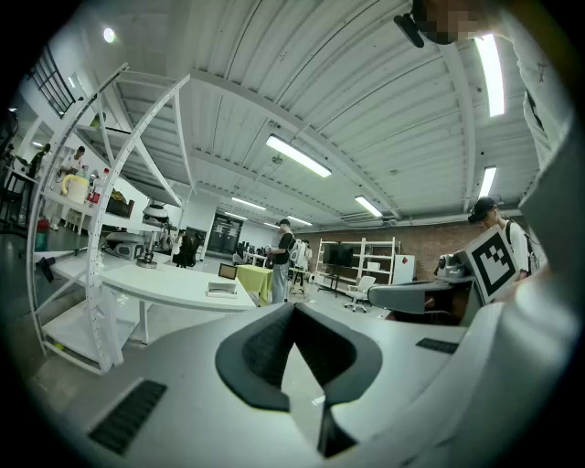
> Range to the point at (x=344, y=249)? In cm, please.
roughly 442.9 centimeters
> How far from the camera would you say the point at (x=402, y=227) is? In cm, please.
roughly 373.7 centimeters
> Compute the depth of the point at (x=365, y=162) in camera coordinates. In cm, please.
roughly 219.3 centimeters
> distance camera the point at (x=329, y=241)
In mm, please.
roughly 5528 millimeters
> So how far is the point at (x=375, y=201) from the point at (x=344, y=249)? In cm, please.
roughly 184.0 centimeters
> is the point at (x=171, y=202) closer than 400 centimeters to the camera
yes
